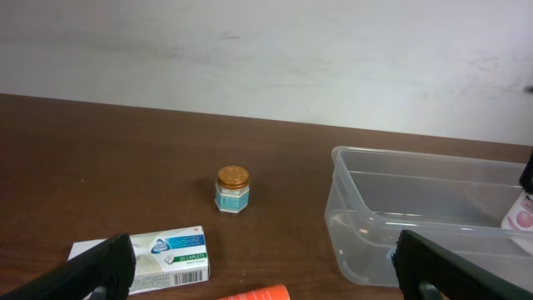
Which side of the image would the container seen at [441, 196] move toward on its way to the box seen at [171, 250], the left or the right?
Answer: left
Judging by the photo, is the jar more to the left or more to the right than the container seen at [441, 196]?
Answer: left
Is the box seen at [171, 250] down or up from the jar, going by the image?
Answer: down
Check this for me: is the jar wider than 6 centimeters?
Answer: no
